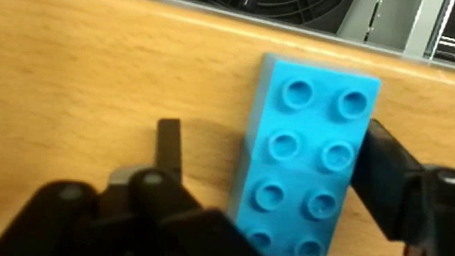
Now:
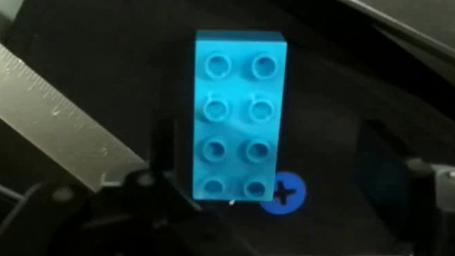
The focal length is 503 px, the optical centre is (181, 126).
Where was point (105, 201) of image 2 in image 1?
on the gripper
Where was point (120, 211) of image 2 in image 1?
on the gripper
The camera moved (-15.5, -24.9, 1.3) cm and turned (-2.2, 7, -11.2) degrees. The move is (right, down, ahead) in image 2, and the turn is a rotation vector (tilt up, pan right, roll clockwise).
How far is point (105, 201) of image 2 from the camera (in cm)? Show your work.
Same point in image 1: it moves with the camera, so can't triangulate
Depth by eye ≈ 12.0 cm
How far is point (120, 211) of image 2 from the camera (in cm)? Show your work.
Same point in image 1: it moves with the camera, so can't triangulate
Depth by eye ≈ 11.3 cm
